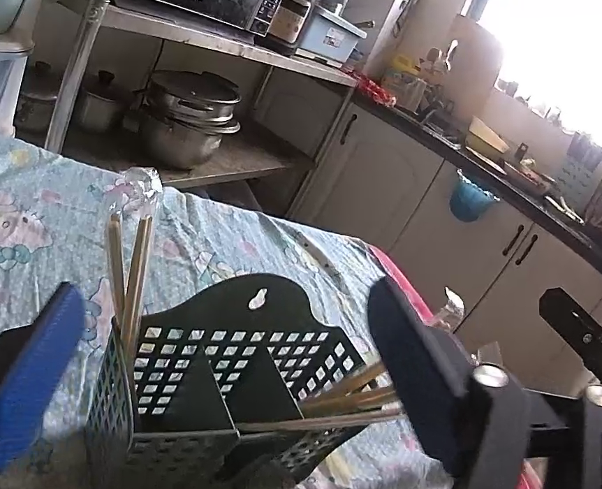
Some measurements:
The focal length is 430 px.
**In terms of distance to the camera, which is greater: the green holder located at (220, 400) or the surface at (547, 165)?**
the surface at (547, 165)

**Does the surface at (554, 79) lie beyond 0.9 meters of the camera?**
yep

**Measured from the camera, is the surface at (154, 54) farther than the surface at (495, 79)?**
nope

